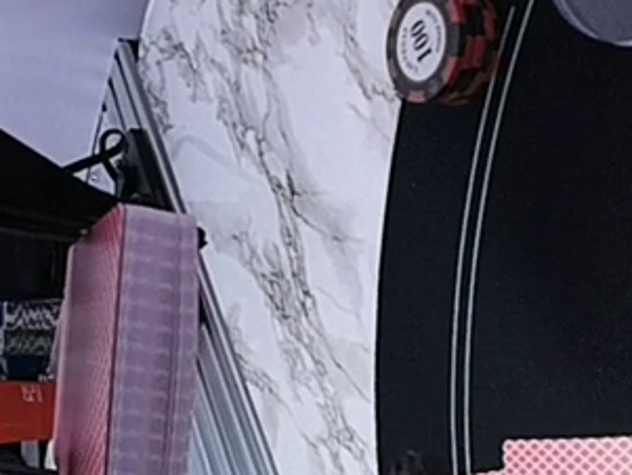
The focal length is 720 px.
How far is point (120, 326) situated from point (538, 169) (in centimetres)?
13.0

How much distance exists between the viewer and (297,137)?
34.3cm

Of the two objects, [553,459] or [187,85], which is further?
[187,85]

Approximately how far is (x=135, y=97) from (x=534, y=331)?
45.4 centimetres

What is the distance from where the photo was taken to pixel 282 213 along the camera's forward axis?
0.356 metres

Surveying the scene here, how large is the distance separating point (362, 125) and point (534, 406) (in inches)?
5.44

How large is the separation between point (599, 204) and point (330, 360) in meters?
0.154

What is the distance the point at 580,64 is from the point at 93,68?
1.843ft

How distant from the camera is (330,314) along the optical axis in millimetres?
313

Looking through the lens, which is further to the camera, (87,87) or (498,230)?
(87,87)

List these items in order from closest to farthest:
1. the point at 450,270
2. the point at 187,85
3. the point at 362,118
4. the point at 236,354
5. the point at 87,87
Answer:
the point at 450,270
the point at 362,118
the point at 236,354
the point at 187,85
the point at 87,87

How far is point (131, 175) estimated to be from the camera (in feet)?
1.823

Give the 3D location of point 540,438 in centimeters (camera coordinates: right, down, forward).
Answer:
(6.8, 6.0, 20.6)

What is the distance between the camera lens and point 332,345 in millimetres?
311

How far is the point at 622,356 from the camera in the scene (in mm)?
183

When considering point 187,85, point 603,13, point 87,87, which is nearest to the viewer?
point 603,13

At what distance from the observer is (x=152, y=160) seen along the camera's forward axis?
0.533 meters

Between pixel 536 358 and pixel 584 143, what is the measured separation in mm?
64

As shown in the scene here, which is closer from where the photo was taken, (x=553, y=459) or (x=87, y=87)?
(x=553, y=459)

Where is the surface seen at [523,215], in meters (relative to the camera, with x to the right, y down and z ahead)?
(0.063, -0.005, 0.216)

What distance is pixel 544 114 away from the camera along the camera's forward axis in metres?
0.208

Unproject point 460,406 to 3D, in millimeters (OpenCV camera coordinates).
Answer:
(49, 57, 237)

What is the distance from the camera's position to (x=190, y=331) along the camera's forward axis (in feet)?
0.498
